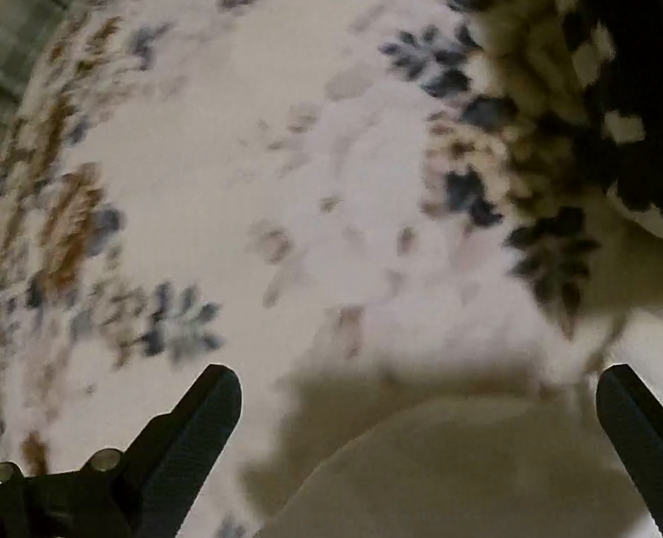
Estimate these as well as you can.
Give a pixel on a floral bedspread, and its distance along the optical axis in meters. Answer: x=286, y=157, 0.26m
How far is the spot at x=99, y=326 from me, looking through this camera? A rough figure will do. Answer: 0.32m
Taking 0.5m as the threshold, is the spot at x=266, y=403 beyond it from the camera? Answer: No
